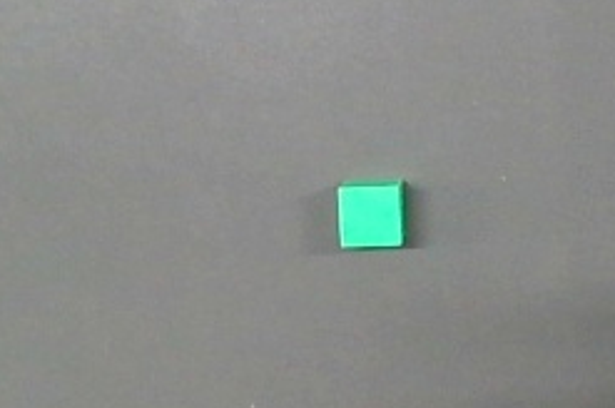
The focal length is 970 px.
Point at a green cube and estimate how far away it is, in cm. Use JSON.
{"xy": [369, 207], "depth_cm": 55.3}
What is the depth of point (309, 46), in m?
0.57
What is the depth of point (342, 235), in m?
0.56
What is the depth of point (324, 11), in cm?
56.3
